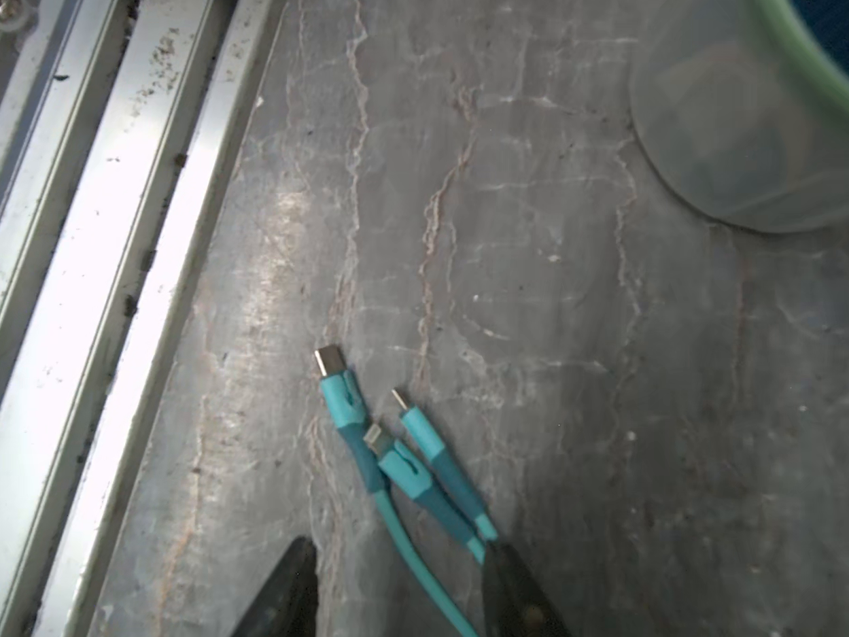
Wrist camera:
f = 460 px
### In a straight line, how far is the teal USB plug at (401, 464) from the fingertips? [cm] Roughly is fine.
3

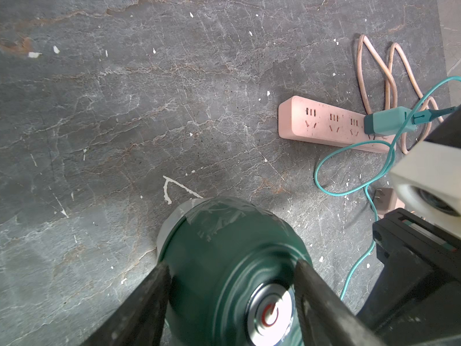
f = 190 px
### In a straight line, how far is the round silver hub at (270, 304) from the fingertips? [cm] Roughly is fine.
2

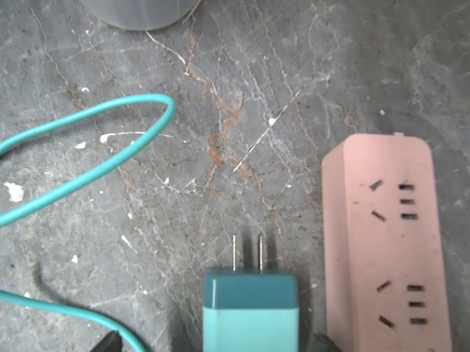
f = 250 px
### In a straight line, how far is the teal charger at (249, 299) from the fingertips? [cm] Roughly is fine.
2

